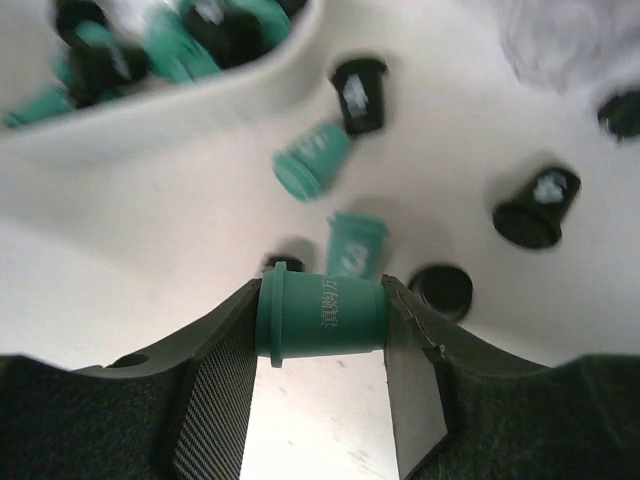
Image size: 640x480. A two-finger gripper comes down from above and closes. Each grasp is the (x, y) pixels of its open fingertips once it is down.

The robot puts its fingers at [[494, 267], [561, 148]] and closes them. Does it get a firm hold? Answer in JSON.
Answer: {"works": true}

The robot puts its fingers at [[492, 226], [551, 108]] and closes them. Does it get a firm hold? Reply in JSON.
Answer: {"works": false, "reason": "slips"}

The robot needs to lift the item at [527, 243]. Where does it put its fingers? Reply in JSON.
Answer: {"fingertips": [[488, 185], [576, 232]]}

